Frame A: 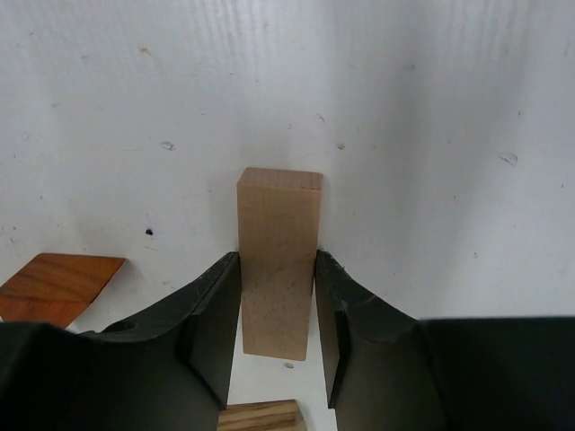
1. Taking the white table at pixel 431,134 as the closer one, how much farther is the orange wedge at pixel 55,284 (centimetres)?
2.1 centimetres
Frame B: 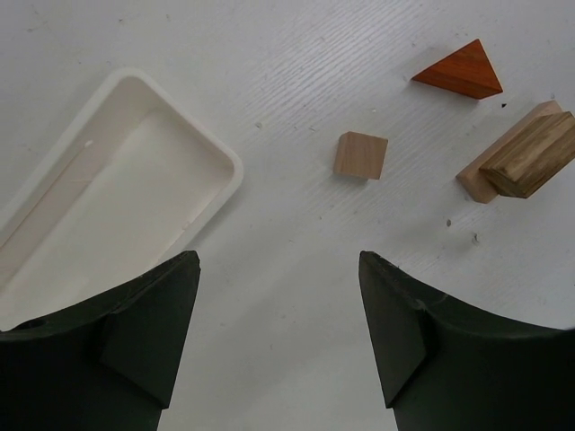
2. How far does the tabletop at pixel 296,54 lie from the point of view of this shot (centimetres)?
26.4 centimetres
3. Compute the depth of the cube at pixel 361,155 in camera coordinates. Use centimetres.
24.9 centimetres
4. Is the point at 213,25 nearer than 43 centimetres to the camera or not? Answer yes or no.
Yes
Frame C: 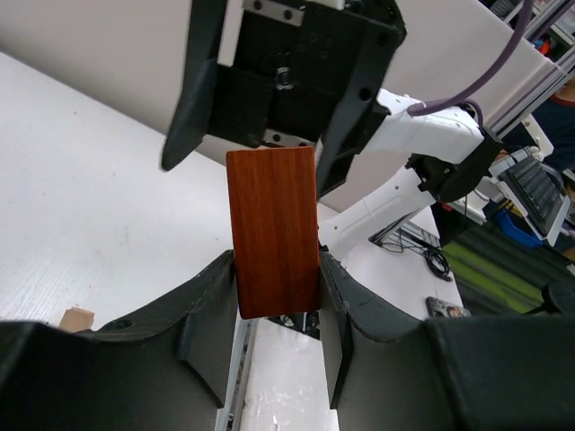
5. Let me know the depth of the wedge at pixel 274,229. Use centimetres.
12.6 centimetres
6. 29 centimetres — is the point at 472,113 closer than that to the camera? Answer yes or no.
No
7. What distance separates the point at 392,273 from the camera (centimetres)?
93.2 centimetres
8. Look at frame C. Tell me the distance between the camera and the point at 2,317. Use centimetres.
43.3 centimetres
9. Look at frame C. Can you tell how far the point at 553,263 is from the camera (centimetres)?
385.8 centimetres
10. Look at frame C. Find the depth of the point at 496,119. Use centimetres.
76.3 centimetres
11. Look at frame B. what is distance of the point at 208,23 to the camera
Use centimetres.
25.7 centimetres
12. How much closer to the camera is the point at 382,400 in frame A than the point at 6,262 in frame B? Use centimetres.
20.0 centimetres
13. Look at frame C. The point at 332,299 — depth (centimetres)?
9.2 centimetres
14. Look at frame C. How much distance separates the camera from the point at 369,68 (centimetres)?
20.7 centimetres
